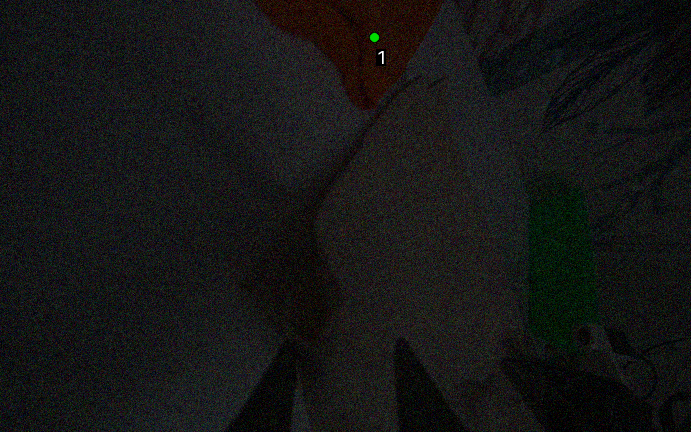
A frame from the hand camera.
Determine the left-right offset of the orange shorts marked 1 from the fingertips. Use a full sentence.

In the left-right direction, the orange shorts marked 1 is displaced from the claw by 2.4 centimetres to the right.

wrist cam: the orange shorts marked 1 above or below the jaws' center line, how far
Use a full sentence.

On the wrist cam picture, the orange shorts marked 1 is away from where the fingers aim, vertically, by 11.3 centimetres up.

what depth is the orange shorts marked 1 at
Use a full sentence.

The distance between the camera and the orange shorts marked 1 comes out to 17.2 centimetres.

